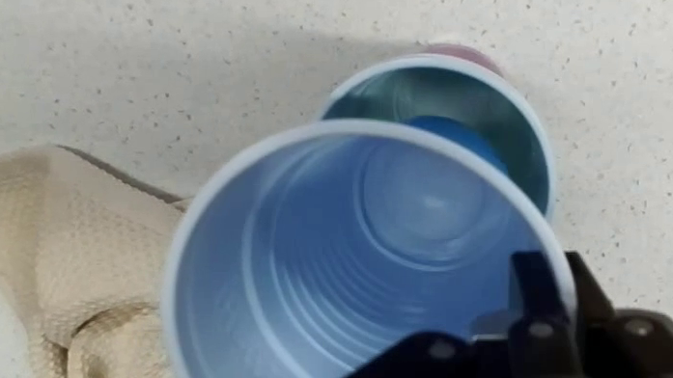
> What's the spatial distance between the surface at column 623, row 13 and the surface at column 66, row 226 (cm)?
approx 30.2 centimetres
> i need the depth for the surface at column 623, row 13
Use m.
It's roughly 0.328 metres from the lens.
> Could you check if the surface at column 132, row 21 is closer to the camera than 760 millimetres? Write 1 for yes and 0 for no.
1
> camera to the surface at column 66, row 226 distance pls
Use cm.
It's roughly 39.0 centimetres from the lens.
